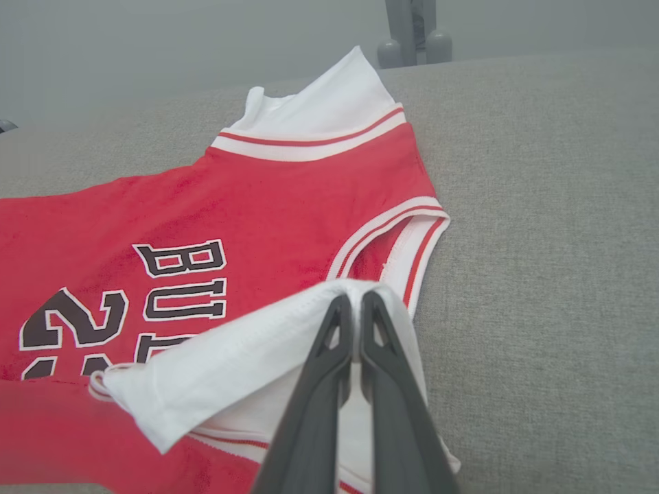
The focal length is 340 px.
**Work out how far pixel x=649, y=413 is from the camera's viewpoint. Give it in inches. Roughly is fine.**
Roughly 5 in

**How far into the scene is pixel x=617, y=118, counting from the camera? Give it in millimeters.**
Roughly 205 mm

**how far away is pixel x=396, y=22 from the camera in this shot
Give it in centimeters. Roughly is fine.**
Roughly 50 cm

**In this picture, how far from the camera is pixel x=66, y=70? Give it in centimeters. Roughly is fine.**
Roughly 68 cm

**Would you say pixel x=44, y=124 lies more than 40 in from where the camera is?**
No

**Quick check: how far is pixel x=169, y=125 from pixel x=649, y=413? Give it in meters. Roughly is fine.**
Roughly 0.41 m

